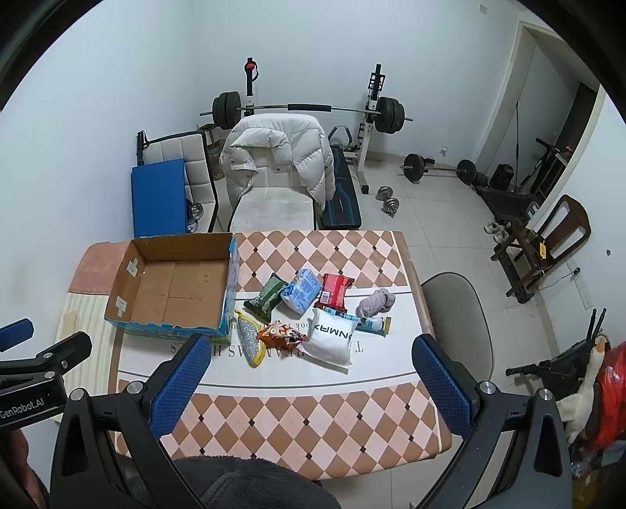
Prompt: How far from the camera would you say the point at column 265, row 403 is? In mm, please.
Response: 464 mm

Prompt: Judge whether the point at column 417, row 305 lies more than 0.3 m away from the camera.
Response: yes

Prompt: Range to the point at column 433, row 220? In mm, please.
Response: 1884 mm

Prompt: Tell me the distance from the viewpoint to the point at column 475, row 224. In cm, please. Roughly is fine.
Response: 192 cm

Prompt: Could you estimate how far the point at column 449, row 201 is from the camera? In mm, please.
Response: 2071 mm

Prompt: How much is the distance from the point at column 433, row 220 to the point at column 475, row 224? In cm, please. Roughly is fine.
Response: 52 cm

